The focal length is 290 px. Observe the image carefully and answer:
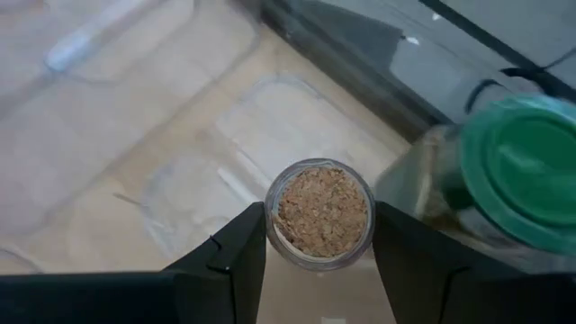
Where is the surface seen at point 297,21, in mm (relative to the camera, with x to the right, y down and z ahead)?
(6, -103, 210)

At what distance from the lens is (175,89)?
212 millimetres

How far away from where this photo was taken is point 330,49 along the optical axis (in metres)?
0.20

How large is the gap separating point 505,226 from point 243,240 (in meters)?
0.07

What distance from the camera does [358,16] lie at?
225mm

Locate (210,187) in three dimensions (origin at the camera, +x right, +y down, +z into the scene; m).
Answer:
(-0.051, 0.016, 0.187)

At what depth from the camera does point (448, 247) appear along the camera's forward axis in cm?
6.9

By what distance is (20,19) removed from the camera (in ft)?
0.77

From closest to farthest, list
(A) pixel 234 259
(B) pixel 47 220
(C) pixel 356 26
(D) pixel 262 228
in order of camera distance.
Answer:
(A) pixel 234 259 < (D) pixel 262 228 < (B) pixel 47 220 < (C) pixel 356 26

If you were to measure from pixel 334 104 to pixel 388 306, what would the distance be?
131 millimetres

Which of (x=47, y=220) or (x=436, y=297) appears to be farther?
(x=47, y=220)

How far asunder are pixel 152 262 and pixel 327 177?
0.13 meters

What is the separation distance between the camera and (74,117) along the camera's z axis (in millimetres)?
206

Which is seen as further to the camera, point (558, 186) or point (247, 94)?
point (247, 94)

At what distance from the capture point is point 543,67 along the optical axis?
21.9cm

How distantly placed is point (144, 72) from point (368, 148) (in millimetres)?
174

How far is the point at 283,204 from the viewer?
3.72 inches
